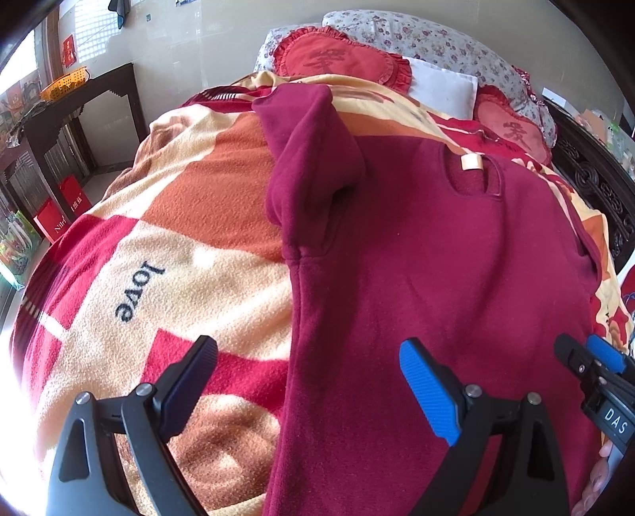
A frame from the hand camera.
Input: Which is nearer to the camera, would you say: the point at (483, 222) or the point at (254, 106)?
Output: the point at (483, 222)
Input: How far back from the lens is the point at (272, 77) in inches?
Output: about 15.5 inches
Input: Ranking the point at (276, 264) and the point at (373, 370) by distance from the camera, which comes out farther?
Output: the point at (276, 264)
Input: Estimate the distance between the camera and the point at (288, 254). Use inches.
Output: about 6.0 inches
